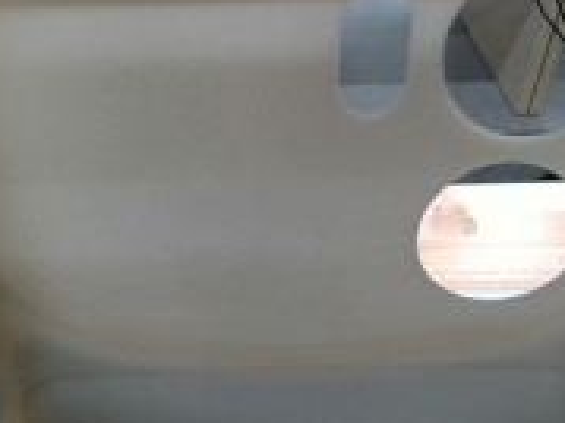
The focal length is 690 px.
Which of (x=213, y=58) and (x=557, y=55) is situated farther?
(x=557, y=55)

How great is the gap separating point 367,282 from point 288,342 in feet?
0.04

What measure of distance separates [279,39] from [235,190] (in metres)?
0.02

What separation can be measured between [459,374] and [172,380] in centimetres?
3.4

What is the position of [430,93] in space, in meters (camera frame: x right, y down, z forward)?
(0.013, -0.011, 0.064)

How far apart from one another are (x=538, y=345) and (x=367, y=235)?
0.085 ft

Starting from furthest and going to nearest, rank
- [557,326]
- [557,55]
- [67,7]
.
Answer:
1. [557,55]
2. [557,326]
3. [67,7]

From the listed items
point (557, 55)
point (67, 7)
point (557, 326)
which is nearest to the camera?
point (67, 7)

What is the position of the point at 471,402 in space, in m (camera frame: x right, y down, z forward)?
(0.023, 0.023, 0.085)

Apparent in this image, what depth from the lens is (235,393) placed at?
0.08 metres

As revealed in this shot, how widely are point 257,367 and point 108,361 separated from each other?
0.02m

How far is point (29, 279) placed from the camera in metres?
0.07

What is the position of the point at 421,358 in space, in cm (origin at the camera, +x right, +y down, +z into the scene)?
(1.6, 1.7, 8.1)

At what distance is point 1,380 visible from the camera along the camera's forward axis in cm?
7.8

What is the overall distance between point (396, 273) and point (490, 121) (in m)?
1.55

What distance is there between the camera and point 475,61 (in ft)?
5.72

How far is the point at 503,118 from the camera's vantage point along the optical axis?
155.3 centimetres

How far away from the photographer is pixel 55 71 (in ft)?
0.20

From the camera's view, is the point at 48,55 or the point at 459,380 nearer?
the point at 48,55

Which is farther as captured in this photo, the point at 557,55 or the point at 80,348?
the point at 557,55

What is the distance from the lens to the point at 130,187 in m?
0.07

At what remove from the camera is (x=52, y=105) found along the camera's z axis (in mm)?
63

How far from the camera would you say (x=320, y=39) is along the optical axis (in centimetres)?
6.2
